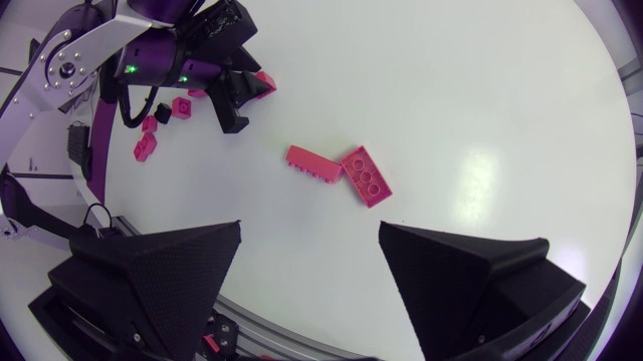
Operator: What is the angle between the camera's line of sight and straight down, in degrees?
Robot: 15 deg.
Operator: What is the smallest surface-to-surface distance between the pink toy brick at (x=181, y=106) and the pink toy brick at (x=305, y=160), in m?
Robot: 0.21 meters.
